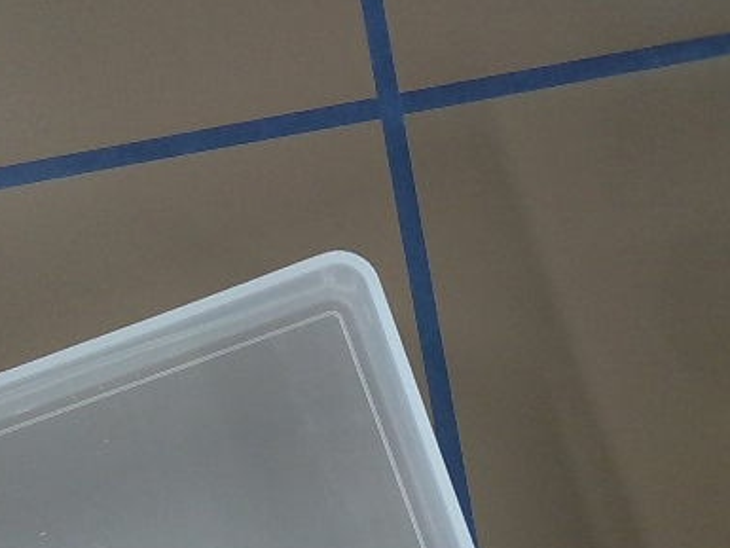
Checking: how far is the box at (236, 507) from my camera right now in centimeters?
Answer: Measured from the camera, the box at (236, 507) is 39.6 centimetres away.
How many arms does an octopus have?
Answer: An octopus has eight arms.
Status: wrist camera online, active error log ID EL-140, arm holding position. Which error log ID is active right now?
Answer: The active error log ID is EL-140.
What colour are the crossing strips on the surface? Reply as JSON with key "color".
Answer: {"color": "blue"}
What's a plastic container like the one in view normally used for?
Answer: It's normally used for storing or carrying things.
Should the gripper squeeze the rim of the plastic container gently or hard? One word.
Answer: Gently
